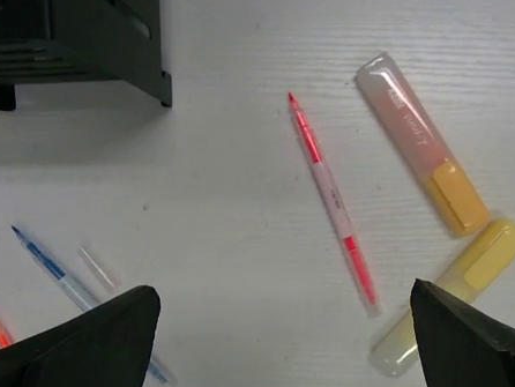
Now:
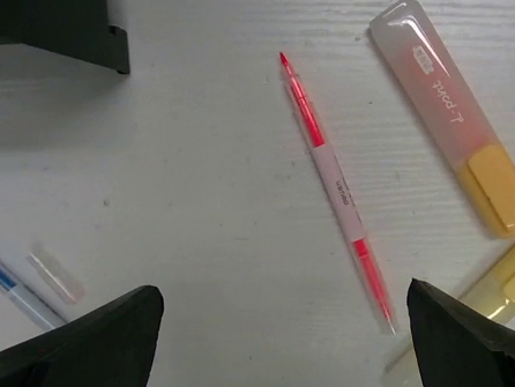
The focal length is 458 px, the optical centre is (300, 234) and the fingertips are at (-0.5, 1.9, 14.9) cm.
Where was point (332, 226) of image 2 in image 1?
[327, 227]
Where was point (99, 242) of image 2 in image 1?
[137, 239]
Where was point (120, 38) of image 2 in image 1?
[167, 80]
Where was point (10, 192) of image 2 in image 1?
[68, 198]
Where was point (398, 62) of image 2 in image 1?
[378, 101]
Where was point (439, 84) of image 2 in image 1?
[408, 116]
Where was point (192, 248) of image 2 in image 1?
[212, 245]
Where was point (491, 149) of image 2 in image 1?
[450, 165]
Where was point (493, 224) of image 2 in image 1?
[454, 226]
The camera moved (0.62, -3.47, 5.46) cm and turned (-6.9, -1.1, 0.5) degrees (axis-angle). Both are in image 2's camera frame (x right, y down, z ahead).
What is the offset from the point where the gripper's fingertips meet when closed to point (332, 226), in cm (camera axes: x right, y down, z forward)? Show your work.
In image 1: (327, 227)
Lens distortion: small
With the camera's turn undone = (327, 227) rotated by (6.9, 1.1, -0.5) degrees = (336, 171)
Shift in y = 171 - 226 = -55 px
Pixels from centre = 171 - 234 = -63 px
Depth = (focal length * move down - pixels from centre * move ahead) / shift = (458 * (-3.47) - (-63) * 5.46) / (-55) = (-1589.26 - (-343.98)) / (-55) = -1245.28 / (-55) = 22.6 cm
Right of the camera = (x - centre x) * depth / focal length = (332 - 300) * 22.6 / 458 = 1.6 cm
Down from the camera = (y - centre y) * depth / focal length = (226 - 234) * 22.6 / 458 = -0.4 cm
Offset = (right, down, depth) - fingertips = (1.6, -0.4, 22.6) - (-0.5, 1.9, 14.9) = (2.1, -2.3, 7.7) cm
Between the fingers? no
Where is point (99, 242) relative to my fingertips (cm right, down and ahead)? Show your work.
In image 1: (137, 239)
Lens distortion: small
With the camera's turn undone = (137, 239) rotated by (6.9, 1.1, -0.5) degrees = (146, 185)
Shift in y = 185 - 242 = -57 px
Pixels from centre = 185 - 234 = -49 px
Depth = (focal length * move down - pixels from centre * move ahead) / shift = (458 * (-3.47) - (-49) * 5.46) / (-57) = (-1589.26 - (-267.54)) / (-57) = -1321.72 / (-57) = 23.2 cm
Right of the camera = (x - centre x) * depth / focal length = (99 - 300) * 23.2 / 458 = -10.2 cm
Down from the camera = (y - centre y) * depth / focal length = (242 - 234) * 23.2 / 458 = 0.4 cm
Offset = (right, down, depth) - fingertips = (-10.2, 0.4, 23.2) - (-0.5, 1.9, 14.9) = (-9.7, -1.5, 8.3) cm
Between the fingers? no
